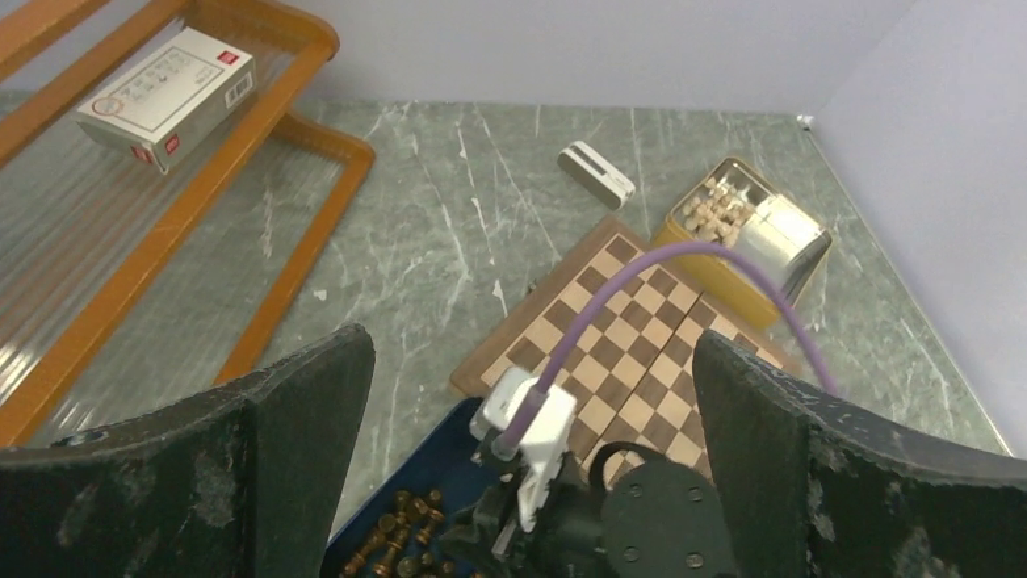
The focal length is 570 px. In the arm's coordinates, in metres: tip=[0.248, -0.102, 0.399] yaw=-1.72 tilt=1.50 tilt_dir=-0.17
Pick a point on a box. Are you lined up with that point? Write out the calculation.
Box: pixel (155, 112)
Where the gripper would land if lowered straight down: (402, 547)
Error right in the picture ≈ -0.221 m
Error up in the picture ≈ 0.234 m
Picture right, in the arm's axes = (cos(yaw), sin(yaw)) = (cos(-1.72), sin(-1.72)) = (-0.149, -0.989)
Picture up, in the arm's axes = (-sin(yaw), cos(yaw)) = (0.989, -0.149)
Move = error right × picture right + error up × picture up = -0.221 × (-0.149, -0.989) + 0.234 × (0.989, -0.149) = (0.264, 0.184) m
New position = tip + move = (0.248, -0.102) + (0.264, 0.184) = (0.512, 0.082) m
Length of the move = √(0.264² + 0.184²) = 0.322 m
Lined up (within 0.02 m)? 0.322 ≥ 0.02, so no
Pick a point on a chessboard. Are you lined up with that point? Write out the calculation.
Chessboard: pixel (627, 377)
Where the gripper would land if lowered straight down: (402, 547)
Error right in the picture ≈ 0.197 m
Error up in the picture ≈ 0.165 m
Picture right, in the arm's axes = (cos(yaw), sin(yaw)) = (cos(-1.72), sin(-1.72)) = (-0.149, -0.989)
Picture up, in the arm's axes = (-sin(yaw), cos(yaw)) = (0.989, -0.149)
Move = error right × picture right + error up × picture up = 0.197 × (-0.149, -0.989) + 0.165 × (0.989, -0.149) = (0.134, -0.219) m
New position = tip + move = (0.248, -0.102) + (0.134, -0.219) = (0.382, -0.321) m
Length of the move = √(0.134² + (-0.219)²) = 0.257 m
Lined up (within 0.02 m)? 0.257 ≥ 0.02, so no
